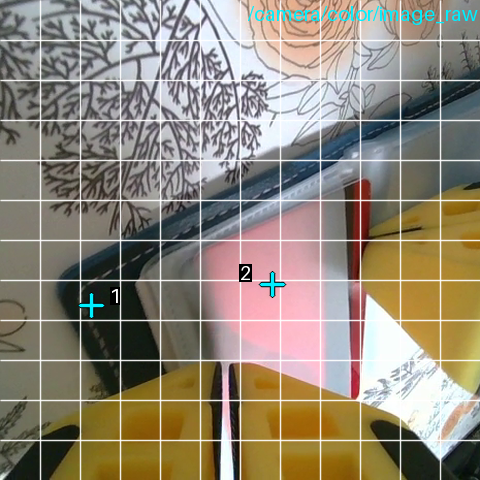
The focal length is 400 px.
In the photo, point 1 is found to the left of the gripper.
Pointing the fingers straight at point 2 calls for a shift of 12 mm to the right and 15 mm up.
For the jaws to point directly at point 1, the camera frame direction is up.
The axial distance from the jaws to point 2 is 17 mm.
